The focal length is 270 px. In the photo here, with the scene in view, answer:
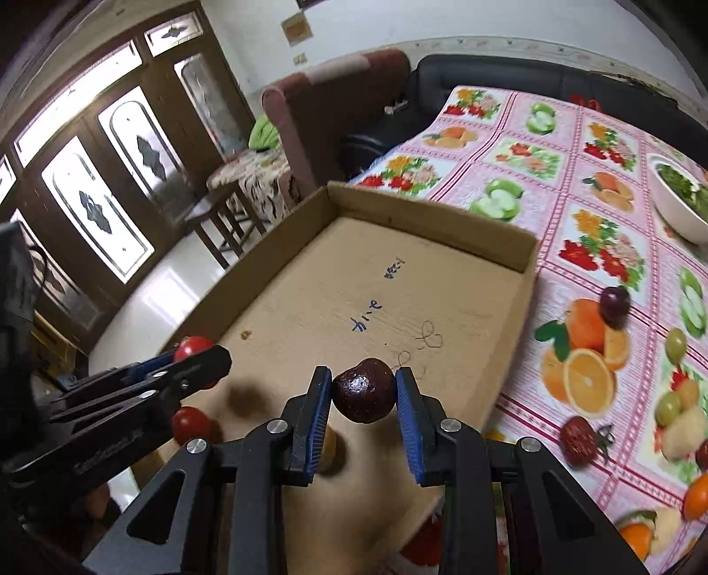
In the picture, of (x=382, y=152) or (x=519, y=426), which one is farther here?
(x=382, y=152)

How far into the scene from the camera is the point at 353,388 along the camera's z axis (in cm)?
11.4

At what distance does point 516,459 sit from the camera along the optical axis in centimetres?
6.0

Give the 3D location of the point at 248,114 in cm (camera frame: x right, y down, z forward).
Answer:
(-130.3, -219.4, 237.9)

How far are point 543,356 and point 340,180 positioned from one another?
4.582 ft

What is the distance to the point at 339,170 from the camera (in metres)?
1.297

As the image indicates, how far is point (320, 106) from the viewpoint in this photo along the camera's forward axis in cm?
100.3

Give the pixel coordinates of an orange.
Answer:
[697, 496]

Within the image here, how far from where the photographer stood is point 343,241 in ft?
0.814

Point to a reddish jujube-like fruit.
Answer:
(578, 440)

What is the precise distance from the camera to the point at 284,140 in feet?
3.615

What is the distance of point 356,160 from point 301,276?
1188mm

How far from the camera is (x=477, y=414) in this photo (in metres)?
0.111

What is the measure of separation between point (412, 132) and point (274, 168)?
2.972 feet

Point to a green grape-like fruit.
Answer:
(676, 345)

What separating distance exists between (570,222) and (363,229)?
0.687 ft

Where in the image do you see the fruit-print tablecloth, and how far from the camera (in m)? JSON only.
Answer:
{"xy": [553, 146], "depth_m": 0.270}

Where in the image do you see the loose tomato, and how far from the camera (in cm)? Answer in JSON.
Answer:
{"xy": [191, 423], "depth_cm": 14.1}

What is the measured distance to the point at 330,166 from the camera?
1247 mm

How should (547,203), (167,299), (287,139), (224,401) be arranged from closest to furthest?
1. (224,401)
2. (547,203)
3. (287,139)
4. (167,299)

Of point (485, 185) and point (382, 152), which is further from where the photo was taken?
point (382, 152)

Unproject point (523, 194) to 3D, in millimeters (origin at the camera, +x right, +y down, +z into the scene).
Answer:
(172, -117, 236)

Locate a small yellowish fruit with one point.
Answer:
(328,449)
